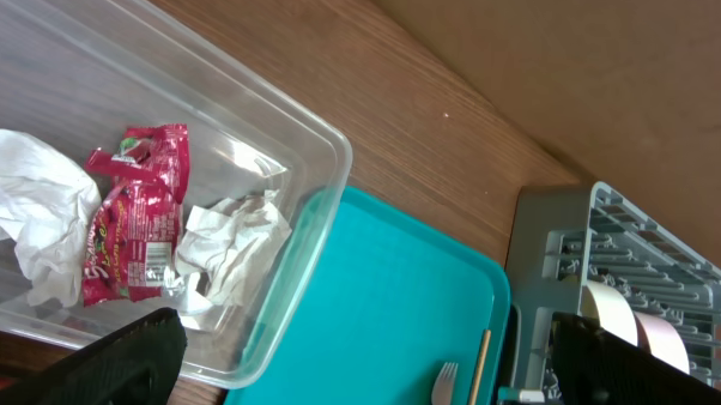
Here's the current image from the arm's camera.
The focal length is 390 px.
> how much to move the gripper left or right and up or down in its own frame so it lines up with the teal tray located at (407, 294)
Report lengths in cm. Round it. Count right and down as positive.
4, 22
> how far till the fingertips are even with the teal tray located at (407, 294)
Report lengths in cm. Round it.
27
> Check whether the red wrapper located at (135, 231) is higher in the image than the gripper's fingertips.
yes
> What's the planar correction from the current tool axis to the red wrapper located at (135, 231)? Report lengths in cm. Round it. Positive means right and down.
-17, 8
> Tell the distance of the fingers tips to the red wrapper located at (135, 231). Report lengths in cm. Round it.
26
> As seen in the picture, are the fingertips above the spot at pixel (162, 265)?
no
